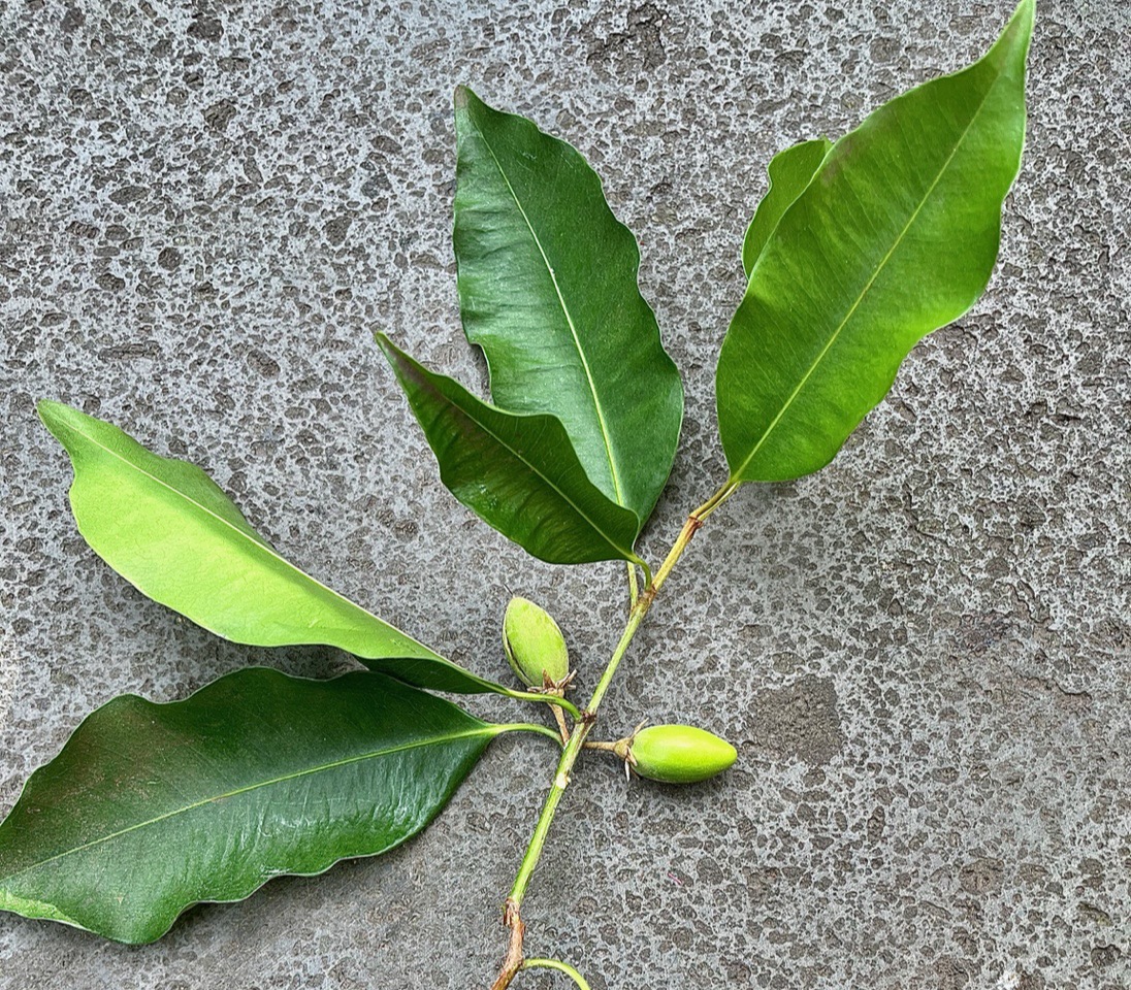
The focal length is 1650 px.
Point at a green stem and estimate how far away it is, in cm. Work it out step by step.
Pixel: (600, 694)
Endpoints: (508, 900), (729, 481)
Size in the image = √((729 - 508)² + (900 - 481)²) = 474 px
Actual size ≈ 9.1 cm
Distance = focal length · actual size / size in the image = 1650 · 9.1 / 474 = 31.7 cm
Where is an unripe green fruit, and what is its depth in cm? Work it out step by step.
Pixel: (676, 754)
Endpoints: (616, 751), (737, 756)
Size in the image = √((737 - 616)² + (756 - 751)²) = 121 px
Actual size ≈ 2.3 cm
Distance = focal length · actual size / size in the image = 1650 · 2.3 / 121 = 31.4 cm
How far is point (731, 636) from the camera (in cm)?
32.9
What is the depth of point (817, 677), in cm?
32.8
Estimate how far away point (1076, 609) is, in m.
0.329
